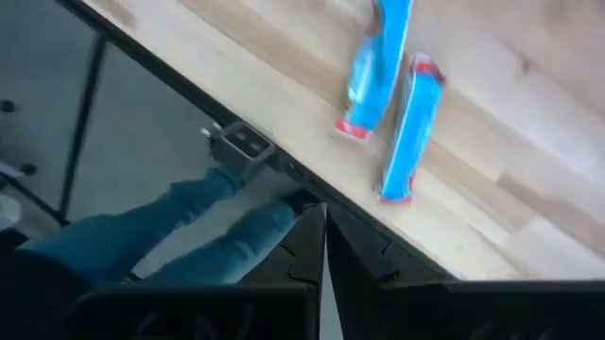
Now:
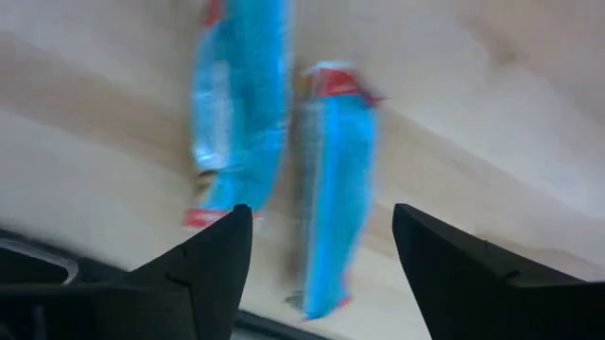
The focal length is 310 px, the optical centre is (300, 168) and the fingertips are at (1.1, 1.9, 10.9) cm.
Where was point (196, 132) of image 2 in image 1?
[351, 83]
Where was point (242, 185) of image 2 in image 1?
[366, 113]
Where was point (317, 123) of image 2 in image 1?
[410, 84]
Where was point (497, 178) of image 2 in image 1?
[518, 140]
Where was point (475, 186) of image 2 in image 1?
[503, 143]
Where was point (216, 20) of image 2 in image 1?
[374, 33]
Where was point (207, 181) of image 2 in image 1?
[350, 108]
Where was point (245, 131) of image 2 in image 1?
[373, 85]
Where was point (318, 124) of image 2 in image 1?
[411, 84]
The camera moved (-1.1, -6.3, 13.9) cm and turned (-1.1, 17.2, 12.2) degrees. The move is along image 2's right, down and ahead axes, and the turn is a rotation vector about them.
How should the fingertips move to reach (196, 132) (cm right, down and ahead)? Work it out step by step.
In image 1: (351, 83)
Lens distortion: small
Without the rotation = (351, 83) rotated by (1.1, -17.2, -12.2) degrees = (238, 77)
Shift in y = 77 - 132 = -55 px
Pixels from centre = 77 - 168 = -91 px
Depth = (focal length · move down - pixels from centre · move ahead) / shift = (310 · (-6.3) - (-91) · 13.9) / (-55) = (-1953 - (-1264.9)) / (-55) = -688.1 / (-55) = 12.5 cm
Right of the camera = (x - centre x) · depth / focal length = (196 - 300) · 12.5 / 310 = -4.2 cm
Down from the camera = (y - centre y) · depth / focal length = (132 - 168) · 12.5 / 310 = -1.5 cm
From the fingertips = (right, down, depth) - fingertips = (-4.2, -1.5, 12.5) - (1.1, 1.9, 10.9) = (-5.3, -3.4, 1.6) cm
Would the fingertips close on that exact spot? no
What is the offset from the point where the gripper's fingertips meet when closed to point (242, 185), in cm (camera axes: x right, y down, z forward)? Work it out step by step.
In image 1: (366, 113)
Lens distortion: small
Without the rotation = (366, 113) rotated by (1.1, -17.2, -12.2) degrees = (259, 105)
Shift in y = 105 - 185 = -80 px
Pixels from centre = 105 - 168 = -63 px
Depth = (focal length · move down - pixels from centre · move ahead) / shift = (310 · (-6.3) - (-63) · 13.9) / (-80) = (-1953 - (-875.7)) / (-80) = -1077.3 / (-80) = 13.5 cm
Right of the camera = (x - centre x) · depth / focal length = (242 - 300) · 13.5 / 310 = -2.5 cm
Down from the camera = (y - centre y) · depth / focal length = (185 - 168) · 13.5 / 310 = 0.7 cm
From the fingertips = (right, down, depth) - fingertips = (-2.5, 0.7, 13.5) - (1.1, 1.9, 10.9) = (-3.6, -1.2, 2.6) cm
Would the fingertips close on that exact spot? no
